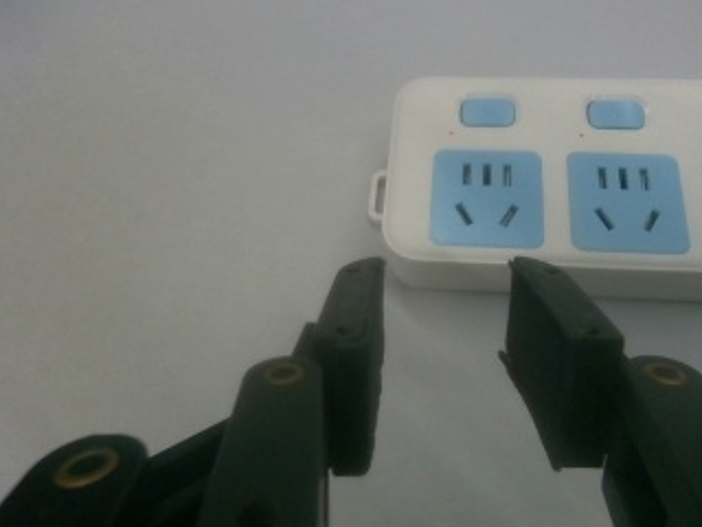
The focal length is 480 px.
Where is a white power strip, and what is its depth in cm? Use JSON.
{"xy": [681, 187], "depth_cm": 14.5}
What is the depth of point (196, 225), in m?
0.186
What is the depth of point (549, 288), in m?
0.087
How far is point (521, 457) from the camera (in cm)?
14.8
